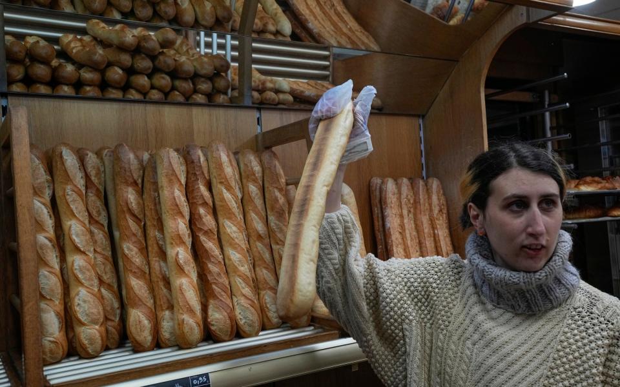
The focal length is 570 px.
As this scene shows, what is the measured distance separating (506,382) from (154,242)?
3.61ft

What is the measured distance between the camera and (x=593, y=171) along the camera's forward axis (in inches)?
130

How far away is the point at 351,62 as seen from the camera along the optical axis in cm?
232

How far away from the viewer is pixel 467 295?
1.41 m

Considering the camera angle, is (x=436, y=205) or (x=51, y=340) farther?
(x=436, y=205)

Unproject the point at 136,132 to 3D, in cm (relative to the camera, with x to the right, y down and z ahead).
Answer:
(-64, -22, 210)

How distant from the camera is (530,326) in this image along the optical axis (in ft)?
4.24

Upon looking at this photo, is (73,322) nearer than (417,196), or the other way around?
(73,322)

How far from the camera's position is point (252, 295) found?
180cm

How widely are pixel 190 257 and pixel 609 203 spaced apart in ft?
9.11

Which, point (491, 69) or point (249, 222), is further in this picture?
point (491, 69)

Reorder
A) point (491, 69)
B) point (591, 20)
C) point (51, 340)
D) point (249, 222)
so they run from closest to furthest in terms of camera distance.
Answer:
point (51, 340) < point (249, 222) < point (591, 20) < point (491, 69)

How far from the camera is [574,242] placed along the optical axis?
332cm

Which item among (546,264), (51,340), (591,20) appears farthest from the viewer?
(591,20)

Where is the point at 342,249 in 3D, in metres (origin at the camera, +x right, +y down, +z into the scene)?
(0.08, 0.15, 1.48)

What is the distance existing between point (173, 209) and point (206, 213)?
0.11m

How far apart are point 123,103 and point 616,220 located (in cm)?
278

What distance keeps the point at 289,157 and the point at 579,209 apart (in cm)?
180

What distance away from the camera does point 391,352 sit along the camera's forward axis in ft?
4.91

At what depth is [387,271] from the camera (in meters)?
1.51

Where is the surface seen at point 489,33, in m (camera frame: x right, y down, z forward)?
(0.77, -0.68, 2.44)

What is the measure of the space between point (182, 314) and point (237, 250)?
284mm

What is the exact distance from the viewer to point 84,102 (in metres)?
2.00
